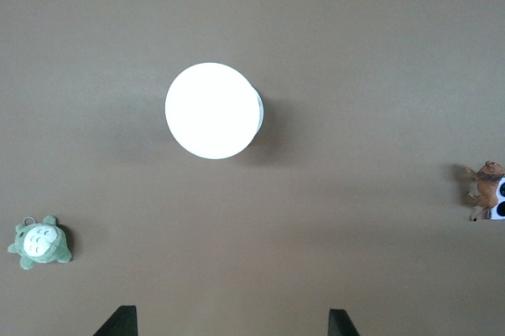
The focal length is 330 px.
Wrist image vertical direction from the gripper's centerline for the white disc near [213, 110] ... up
lateral correction for the white disc near [213, 110] ... left
fingers to the white disc near [213, 110] forward along the tool axis ... 10 inches
